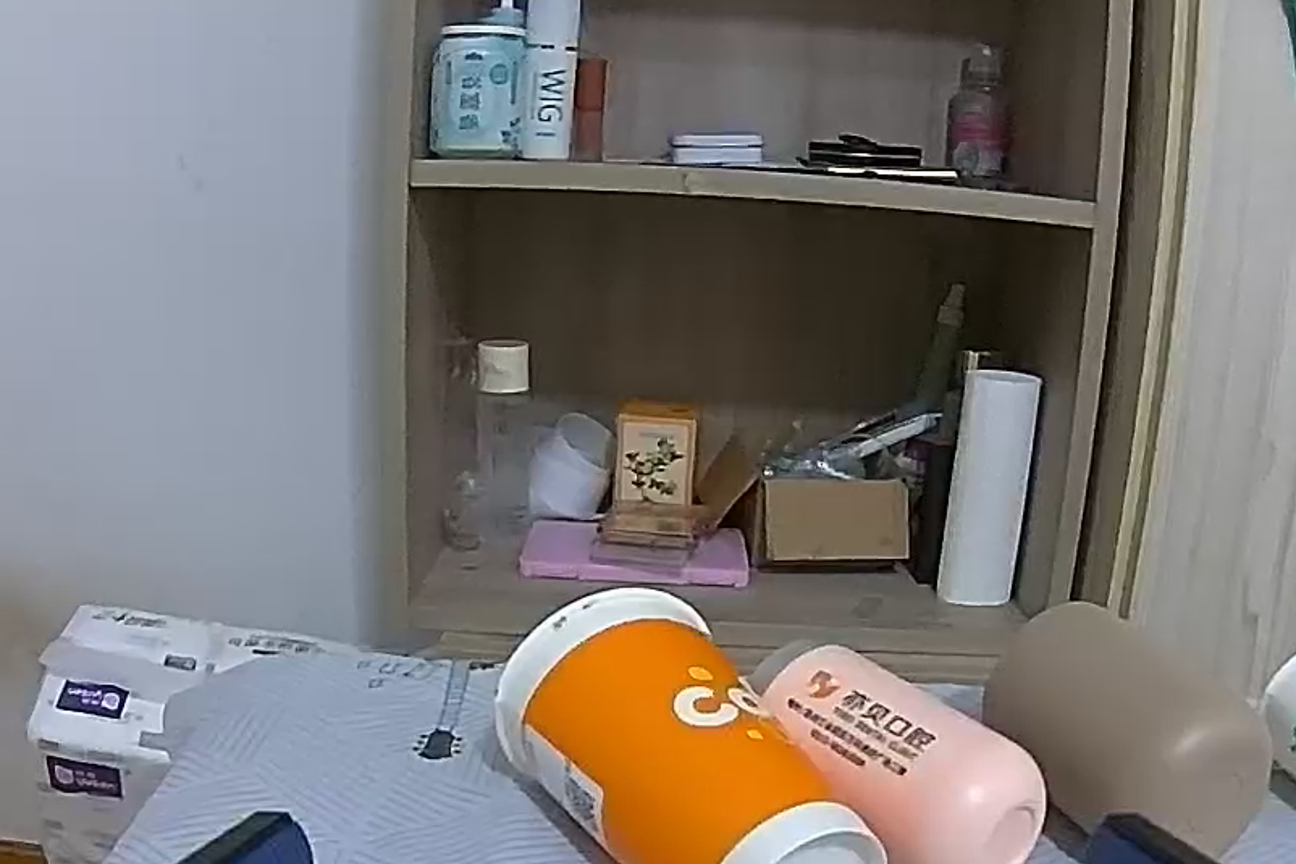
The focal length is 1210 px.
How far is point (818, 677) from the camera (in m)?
0.44
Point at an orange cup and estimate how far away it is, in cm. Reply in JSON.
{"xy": [621, 708], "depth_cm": 39.1}
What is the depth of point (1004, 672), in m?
0.47
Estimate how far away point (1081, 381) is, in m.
0.81
